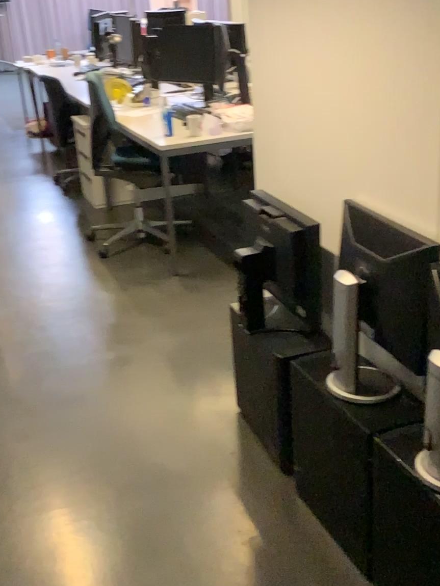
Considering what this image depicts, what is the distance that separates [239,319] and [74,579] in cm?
94

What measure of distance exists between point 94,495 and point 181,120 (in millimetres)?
2574

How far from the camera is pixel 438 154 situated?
1923 mm

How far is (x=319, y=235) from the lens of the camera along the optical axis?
2.57 metres

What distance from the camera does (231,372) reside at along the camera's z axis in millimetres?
3302

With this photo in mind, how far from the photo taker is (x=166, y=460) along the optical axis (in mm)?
2809

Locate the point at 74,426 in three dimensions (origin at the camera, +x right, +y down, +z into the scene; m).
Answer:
(-0.54, 0.50, 3.05)

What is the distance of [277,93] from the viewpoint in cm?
270

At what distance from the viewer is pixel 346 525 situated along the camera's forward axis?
7.59 ft

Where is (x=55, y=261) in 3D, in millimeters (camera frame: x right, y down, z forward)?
(-972, -185, 4812)

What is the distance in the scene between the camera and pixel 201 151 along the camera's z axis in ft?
14.4

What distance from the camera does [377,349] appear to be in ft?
7.22

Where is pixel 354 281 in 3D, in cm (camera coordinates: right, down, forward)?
(35, -3, 211)

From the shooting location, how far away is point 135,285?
173 inches

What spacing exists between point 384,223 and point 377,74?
15.7 inches

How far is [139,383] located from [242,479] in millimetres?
812
